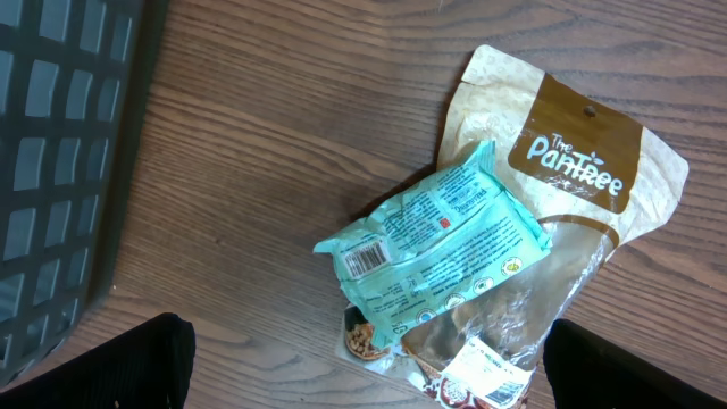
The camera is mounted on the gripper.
Side to side, the width of the teal packet at (450, 236) is about 3 inches.
